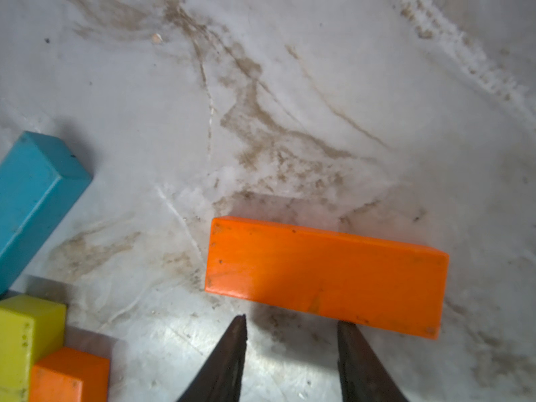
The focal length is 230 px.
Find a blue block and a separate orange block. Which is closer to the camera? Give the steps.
Blue block: pixel (39, 182), depth: about 10.3 cm
Separate orange block: pixel (367, 281), depth: about 8.0 cm
Compare the depths: 8.0 < 10.3
Closer: separate orange block
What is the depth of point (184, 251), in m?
0.11
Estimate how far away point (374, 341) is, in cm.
9.5
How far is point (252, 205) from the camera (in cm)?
10.3
